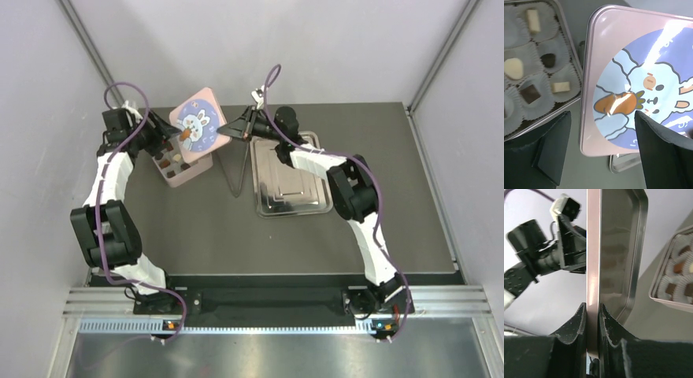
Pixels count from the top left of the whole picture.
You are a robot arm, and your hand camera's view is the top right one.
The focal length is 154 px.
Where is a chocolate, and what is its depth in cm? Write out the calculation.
Location: (512, 67)
Opposite edges: (512, 58), (512, 79)
Size in the image = 79 - 58 = 21 px
Actual size ≈ 3.4 cm
Depth = focal length × actual size / size in the image = 154 × 3.4 / 21 = 24.9 cm
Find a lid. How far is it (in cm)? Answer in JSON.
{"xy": [654, 82], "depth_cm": 16.5}
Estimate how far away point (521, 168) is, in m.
0.06
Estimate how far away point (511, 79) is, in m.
0.25
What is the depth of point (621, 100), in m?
0.17
